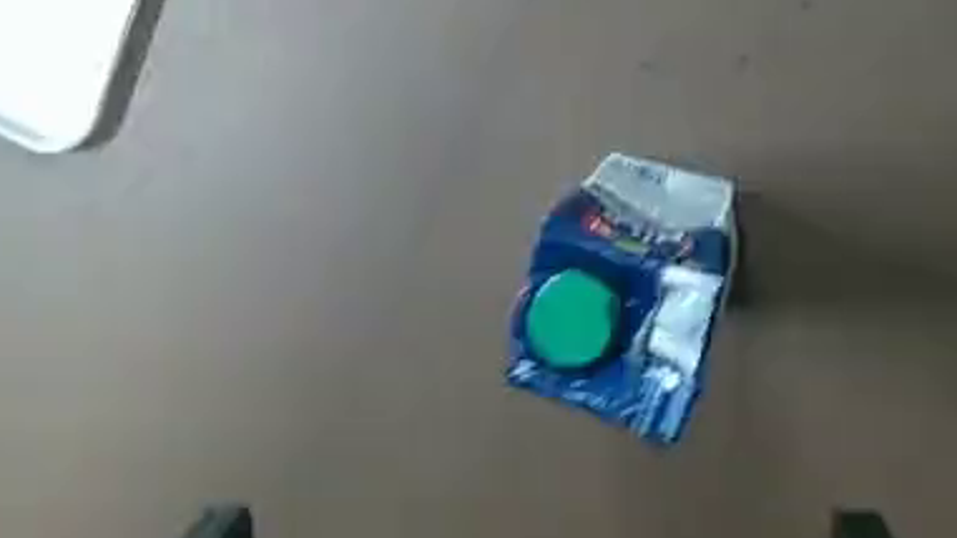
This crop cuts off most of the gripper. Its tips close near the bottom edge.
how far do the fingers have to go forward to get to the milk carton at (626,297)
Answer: 19.8 cm
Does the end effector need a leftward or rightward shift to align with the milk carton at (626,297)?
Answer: Right
